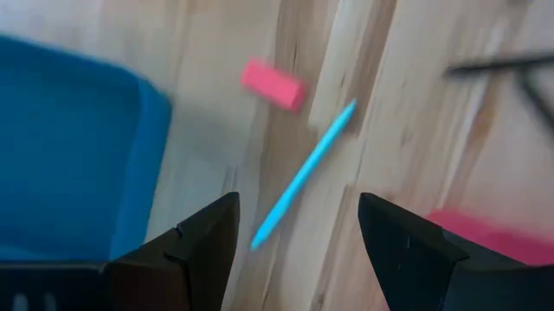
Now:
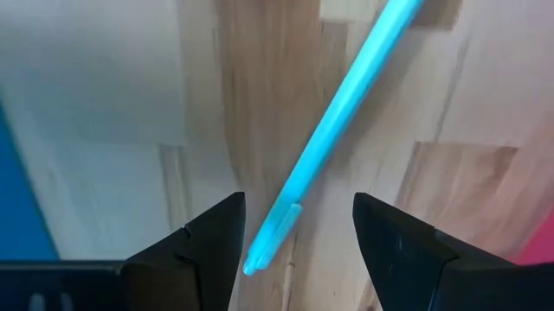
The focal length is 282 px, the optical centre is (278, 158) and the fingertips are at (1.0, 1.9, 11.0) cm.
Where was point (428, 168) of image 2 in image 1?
[352, 200]
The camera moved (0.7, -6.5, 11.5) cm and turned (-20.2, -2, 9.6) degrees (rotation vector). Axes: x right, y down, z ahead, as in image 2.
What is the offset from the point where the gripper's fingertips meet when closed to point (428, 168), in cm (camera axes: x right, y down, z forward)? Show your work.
Match in image 1: (352, 200)
Lens distortion: small
Without the rotation = (352, 200) rotated by (20.2, 2, -9.6) degrees = (362, 85)
Parallax in y = 85 - 168 = -83 px
Pixels from centre = 85 - 158 = -73 px
Depth = (focal length * move down - pixels from centre * move ahead) / parallax = (282 * (-6.5) - (-73) * 11.5) / (-83) = (-1833 - (-839.5)) / (-83) = -993.5 / (-83) = 12.0 cm
Right of the camera = (x - centre x) * depth / focal length = (428 - 278) * 12.0 / 282 = 6.4 cm
Down from the camera = (y - centre y) * depth / focal length = (168 - 158) * 12.0 / 282 = 0.4 cm
From the fingertips = (right, down, depth) - fingertips = (6.4, 0.4, 12.0) - (1.0, 1.9, 11.0) = (5.4, -1.5, 1.0) cm
If I closed now, would that point be between the fingertips? no
